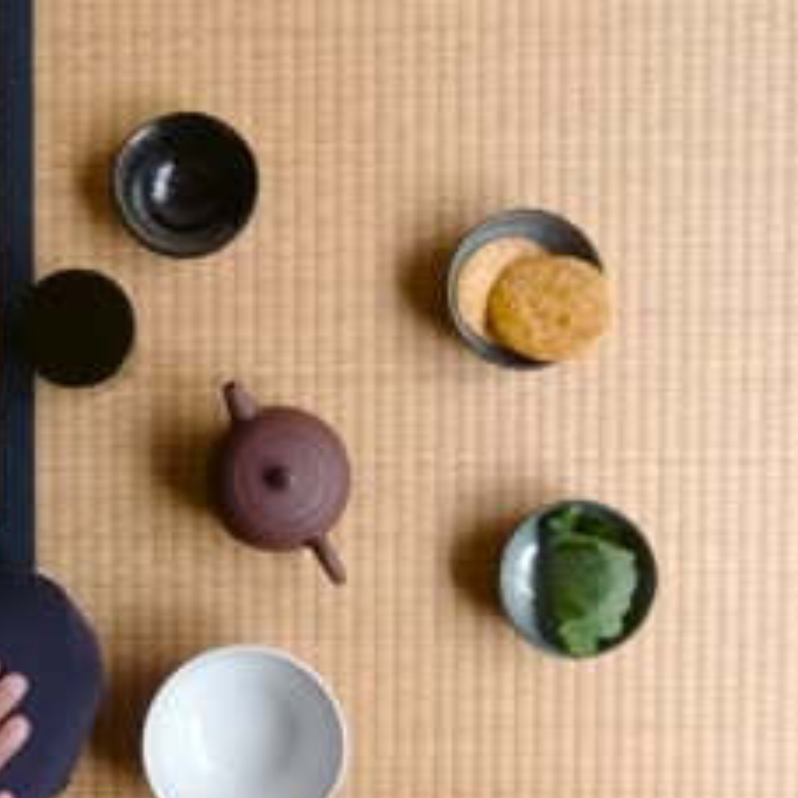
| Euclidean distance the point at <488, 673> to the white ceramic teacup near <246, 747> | 6.1 inches. |
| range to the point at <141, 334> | 47.6 inches. |
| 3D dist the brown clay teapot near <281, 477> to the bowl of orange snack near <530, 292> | 7.3 inches. |
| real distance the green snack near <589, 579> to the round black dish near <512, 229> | 8.4 inches. |
